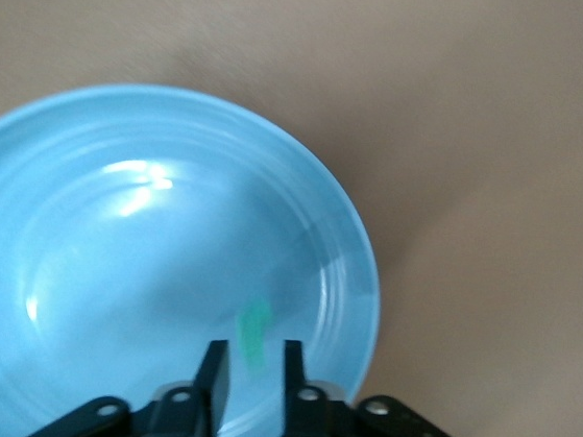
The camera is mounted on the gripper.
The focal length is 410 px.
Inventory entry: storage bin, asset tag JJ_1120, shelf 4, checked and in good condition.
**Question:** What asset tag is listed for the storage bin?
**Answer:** JJ_1120

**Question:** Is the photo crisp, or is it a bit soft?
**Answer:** A bit soft and blurry

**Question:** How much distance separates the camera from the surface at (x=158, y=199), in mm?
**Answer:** 179

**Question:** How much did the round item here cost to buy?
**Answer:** Can't tell from a photo

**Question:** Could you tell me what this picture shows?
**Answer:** A shiny, round blue dish sits on a plain brownish surface, with the black jaws of a gripper reaching in from the bottom edge.

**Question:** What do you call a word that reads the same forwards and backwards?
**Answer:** It's called a palindrome.

